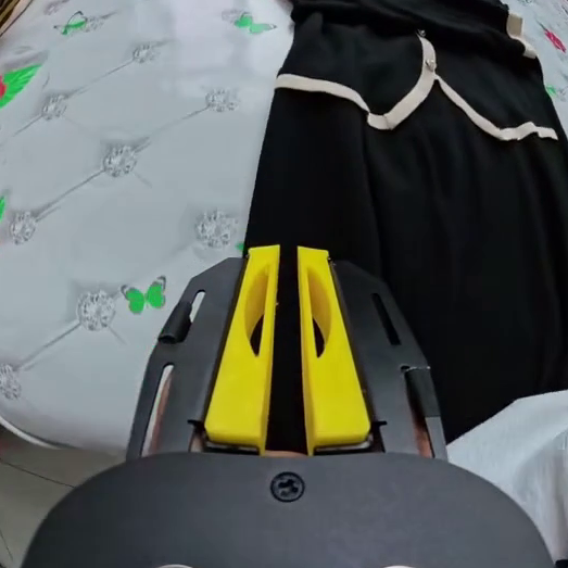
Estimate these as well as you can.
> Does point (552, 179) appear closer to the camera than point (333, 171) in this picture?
no
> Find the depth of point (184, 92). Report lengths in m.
approximately 0.260 m
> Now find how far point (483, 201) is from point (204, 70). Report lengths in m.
approximately 0.334 m
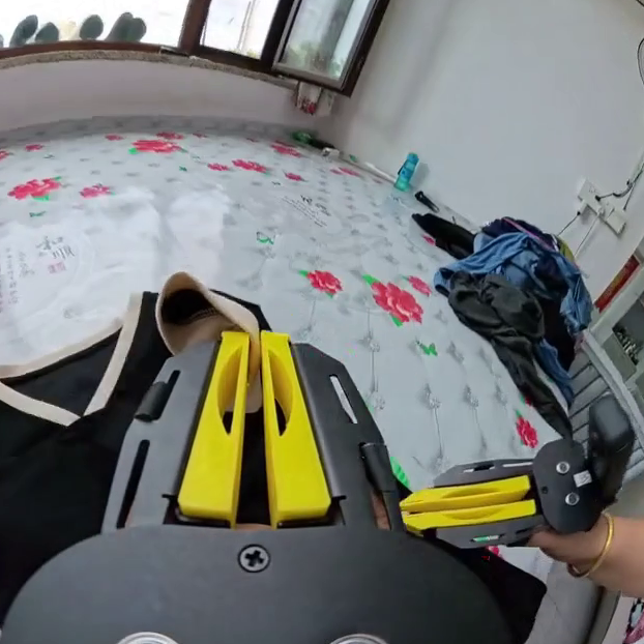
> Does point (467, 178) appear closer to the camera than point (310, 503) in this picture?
no
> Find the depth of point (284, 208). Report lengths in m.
approximately 0.756 m
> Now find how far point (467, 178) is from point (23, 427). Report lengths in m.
approximately 1.846 m
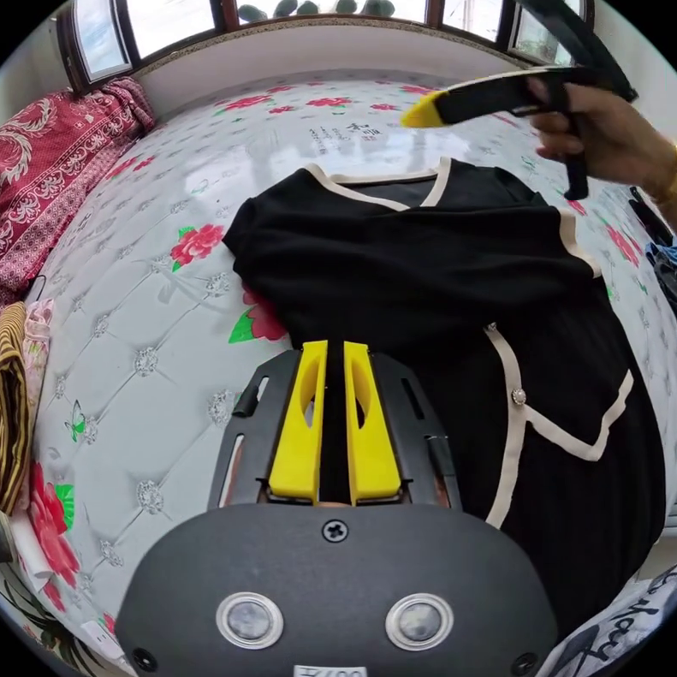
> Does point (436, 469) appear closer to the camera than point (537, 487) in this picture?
yes
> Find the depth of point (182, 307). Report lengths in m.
approximately 0.233 m
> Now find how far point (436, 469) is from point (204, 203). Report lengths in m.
approximately 0.437 m
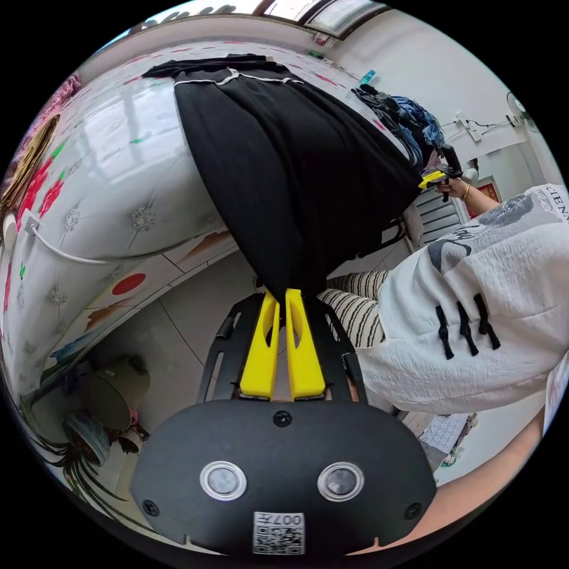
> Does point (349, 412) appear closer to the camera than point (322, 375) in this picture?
yes
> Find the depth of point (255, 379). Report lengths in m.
approximately 0.064 m
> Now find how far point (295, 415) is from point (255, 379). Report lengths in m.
approximately 0.024 m
